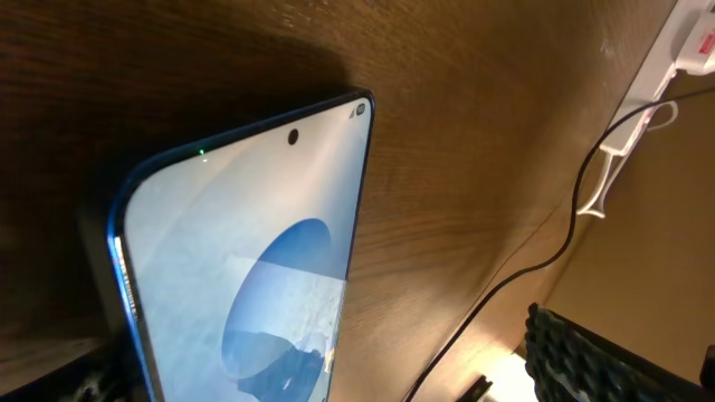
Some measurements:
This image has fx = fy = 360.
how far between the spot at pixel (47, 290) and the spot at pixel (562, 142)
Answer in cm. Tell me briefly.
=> It's about 30.9 centimeters.
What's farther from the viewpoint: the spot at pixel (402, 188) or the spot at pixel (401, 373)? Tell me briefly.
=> That would be the spot at pixel (401, 373).
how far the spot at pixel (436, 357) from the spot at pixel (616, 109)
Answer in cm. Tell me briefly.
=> Approximately 31.0 centimeters.
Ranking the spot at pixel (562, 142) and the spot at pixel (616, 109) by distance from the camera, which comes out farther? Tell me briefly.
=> That's the spot at pixel (616, 109).
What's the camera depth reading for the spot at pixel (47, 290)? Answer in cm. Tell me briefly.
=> The depth is 7.0 centimeters.
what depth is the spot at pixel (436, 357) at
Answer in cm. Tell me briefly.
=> Looks like 30.1 centimeters.
